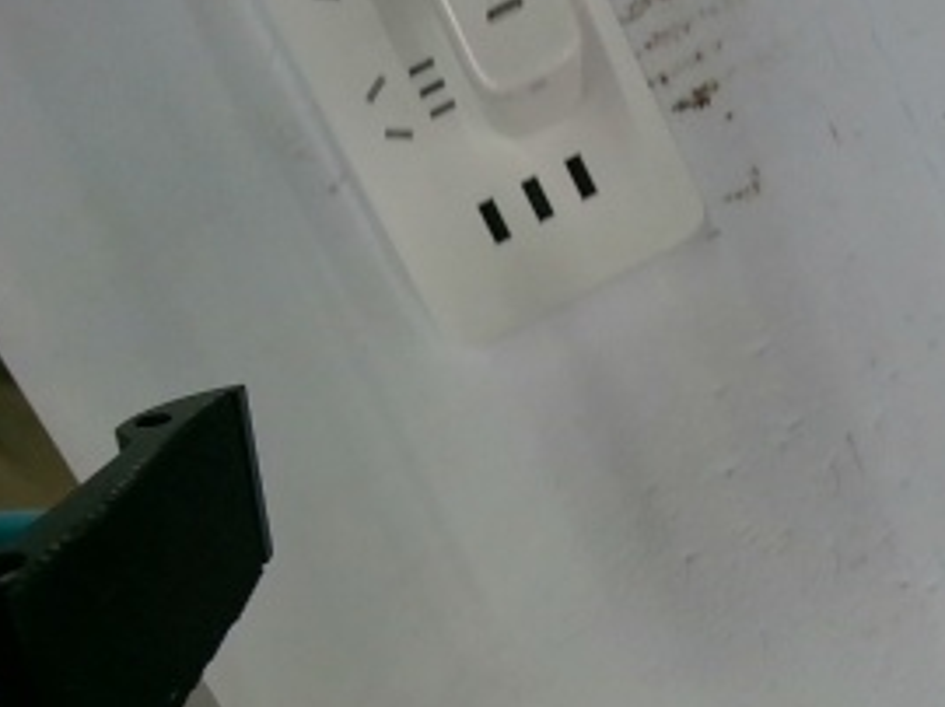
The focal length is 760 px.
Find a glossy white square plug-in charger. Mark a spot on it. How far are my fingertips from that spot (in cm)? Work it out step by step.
Where the fingertips would meet: pixel (608, 456), depth ≈ 11.2 cm
Glossy white square plug-in charger: pixel (481, 89), depth ≈ 21.4 cm
Forward = object depth - fingertip depth = 21.4 - 11.2 = 10.2 cm
Right of the fingertips ≈ -2.8 cm
Down from the fingertips ≈ -9.7 cm
Straight-line distance = sqrt(forward^2 + right^2 + down^2) = sqrt(10.2^2 + (-2.8)^2 + (-9.7)^2) = 14.4 cm
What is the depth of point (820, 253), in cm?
25.4
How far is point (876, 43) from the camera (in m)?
0.246
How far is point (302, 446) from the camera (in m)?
0.253
